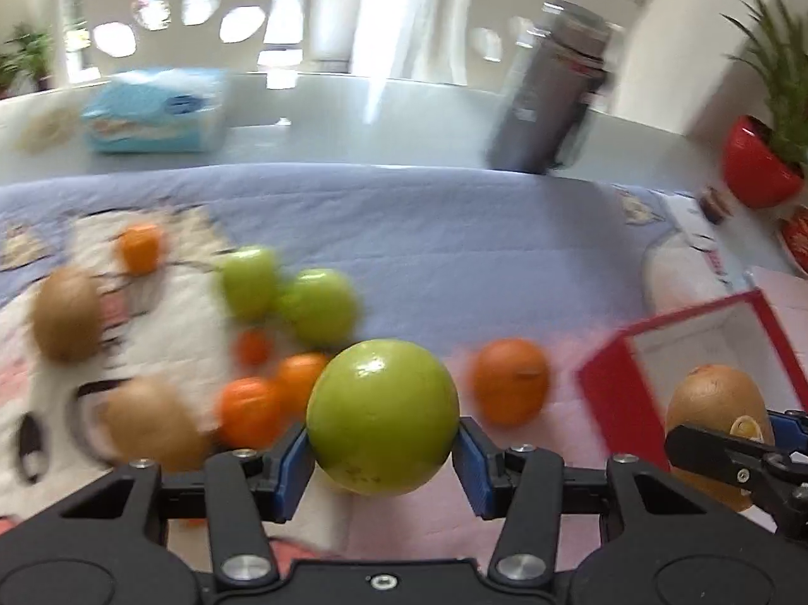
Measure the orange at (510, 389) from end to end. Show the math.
Real size ≈ 5.5 cm
Edge pixels: (510, 339), (510, 426)
Size in the image = 426 − 339 = 87 px
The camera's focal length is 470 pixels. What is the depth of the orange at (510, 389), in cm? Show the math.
Depth = focal length × real size / size in the image = 470 × 5.5 / 87 = 29.7 cm
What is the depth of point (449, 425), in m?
0.129
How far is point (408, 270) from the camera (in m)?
0.352
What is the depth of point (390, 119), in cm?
48.8
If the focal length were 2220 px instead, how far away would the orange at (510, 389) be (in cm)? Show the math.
Depth = focal length × real size / size in the image = 2220 × 5.5 / 87 = 140.3 cm
